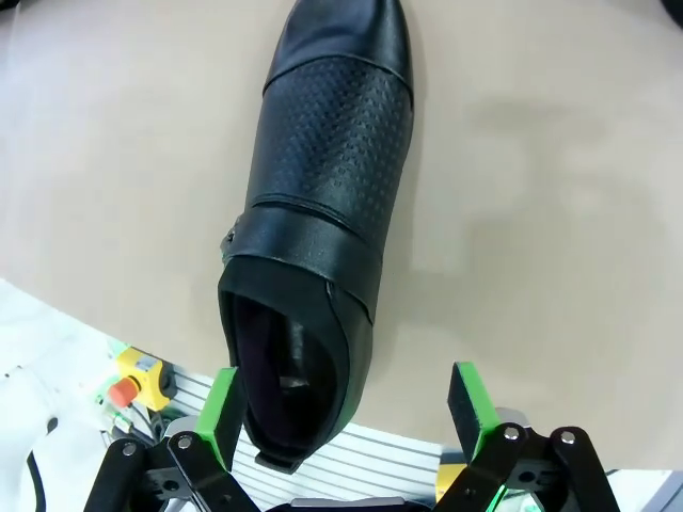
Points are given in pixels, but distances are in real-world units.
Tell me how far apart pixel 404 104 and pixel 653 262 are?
0.576 feet

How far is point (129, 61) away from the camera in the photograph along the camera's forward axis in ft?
0.795

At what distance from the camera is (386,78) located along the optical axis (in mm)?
165

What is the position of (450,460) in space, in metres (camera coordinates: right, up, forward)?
(0.137, -0.244, 0.428)

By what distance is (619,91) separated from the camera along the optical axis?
158 millimetres

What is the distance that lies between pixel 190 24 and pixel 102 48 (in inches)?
3.98

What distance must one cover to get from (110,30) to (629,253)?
412mm

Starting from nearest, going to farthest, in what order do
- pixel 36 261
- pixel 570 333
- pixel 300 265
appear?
pixel 300 265 < pixel 570 333 < pixel 36 261

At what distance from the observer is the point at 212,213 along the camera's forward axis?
0.858 feet

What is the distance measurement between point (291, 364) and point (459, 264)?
0.365 feet

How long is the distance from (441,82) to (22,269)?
0.528 metres

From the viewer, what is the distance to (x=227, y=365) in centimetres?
30.5

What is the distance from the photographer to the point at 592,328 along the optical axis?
0.673 feet

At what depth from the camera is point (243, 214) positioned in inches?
6.65

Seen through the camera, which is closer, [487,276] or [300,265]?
[300,265]

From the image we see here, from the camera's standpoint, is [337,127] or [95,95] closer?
[337,127]

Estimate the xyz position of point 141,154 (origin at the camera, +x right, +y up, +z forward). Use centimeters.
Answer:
(-15.6, 8.6, 26.6)

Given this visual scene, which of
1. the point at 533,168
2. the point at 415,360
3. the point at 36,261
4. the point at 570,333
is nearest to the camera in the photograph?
the point at 533,168

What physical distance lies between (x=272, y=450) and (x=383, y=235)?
122 mm

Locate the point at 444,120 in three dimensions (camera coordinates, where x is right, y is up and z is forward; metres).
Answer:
(0.056, 0.079, 0.196)

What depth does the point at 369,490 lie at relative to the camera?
497mm

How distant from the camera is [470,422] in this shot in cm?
10.3

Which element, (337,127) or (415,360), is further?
(415,360)
